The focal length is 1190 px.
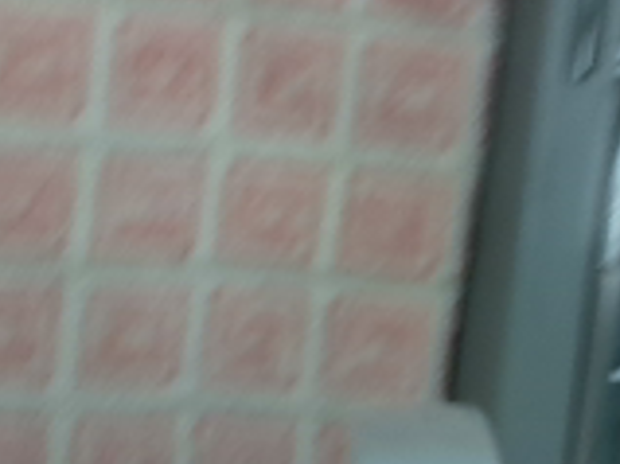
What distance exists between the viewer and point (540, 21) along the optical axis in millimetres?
208

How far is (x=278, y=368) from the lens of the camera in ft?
0.720

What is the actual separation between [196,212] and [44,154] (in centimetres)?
2.8

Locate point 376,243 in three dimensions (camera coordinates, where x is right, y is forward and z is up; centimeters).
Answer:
(1.2, 21.9, -0.2)

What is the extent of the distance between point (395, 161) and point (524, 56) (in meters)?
0.029

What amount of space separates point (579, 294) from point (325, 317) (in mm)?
46

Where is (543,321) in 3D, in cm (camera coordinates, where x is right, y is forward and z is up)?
(4.2, 21.2, -1.6)

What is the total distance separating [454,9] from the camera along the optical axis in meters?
0.213

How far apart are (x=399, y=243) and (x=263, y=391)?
0.037 m

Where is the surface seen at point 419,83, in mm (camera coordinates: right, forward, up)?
(20, 215, 27)

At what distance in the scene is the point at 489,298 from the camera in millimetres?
217

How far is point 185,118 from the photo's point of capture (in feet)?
0.700

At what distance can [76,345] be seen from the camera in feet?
0.699

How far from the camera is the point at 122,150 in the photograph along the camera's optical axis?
0.212m

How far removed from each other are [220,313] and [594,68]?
0.080 metres

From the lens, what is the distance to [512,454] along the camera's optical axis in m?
0.210

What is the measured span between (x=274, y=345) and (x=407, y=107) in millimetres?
50

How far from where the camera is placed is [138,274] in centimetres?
21.5
